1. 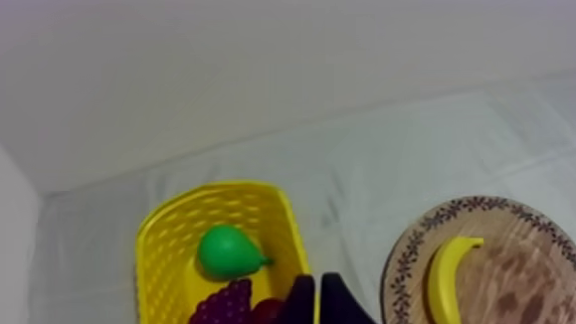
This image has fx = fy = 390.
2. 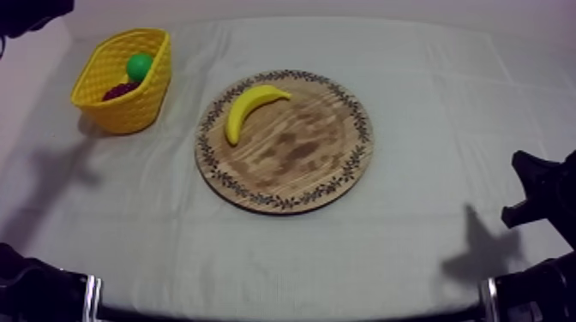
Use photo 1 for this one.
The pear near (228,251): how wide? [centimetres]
7.7

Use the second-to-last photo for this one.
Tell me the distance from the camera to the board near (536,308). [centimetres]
43.4

